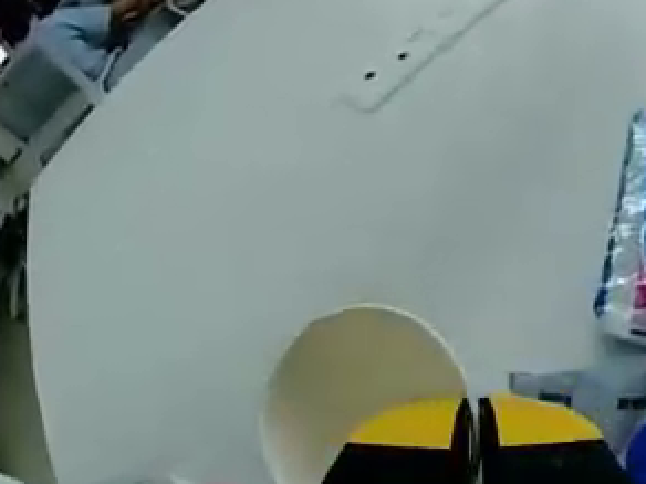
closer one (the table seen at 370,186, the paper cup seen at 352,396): paper cup
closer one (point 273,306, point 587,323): point 587,323
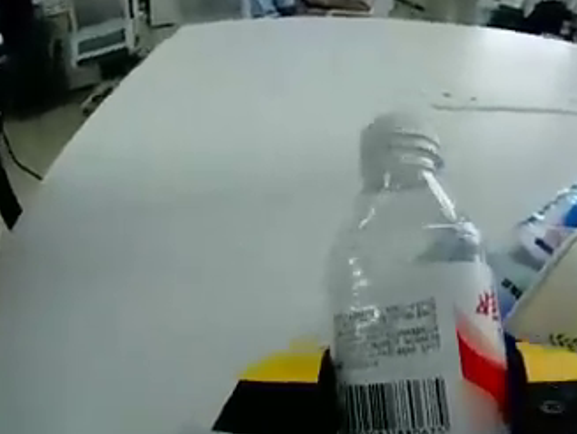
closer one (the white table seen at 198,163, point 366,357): point 366,357
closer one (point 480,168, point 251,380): point 251,380
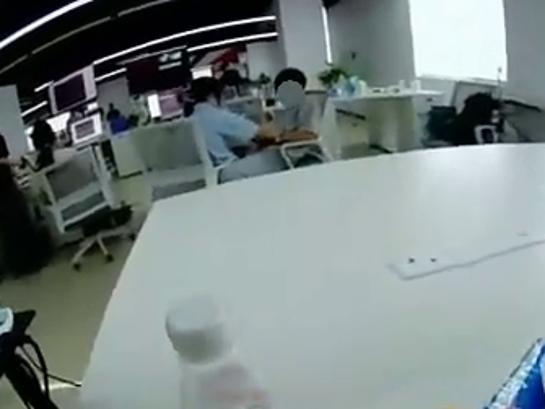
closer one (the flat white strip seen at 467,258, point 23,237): flat white strip seen at 467,258
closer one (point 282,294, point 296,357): point 296,357
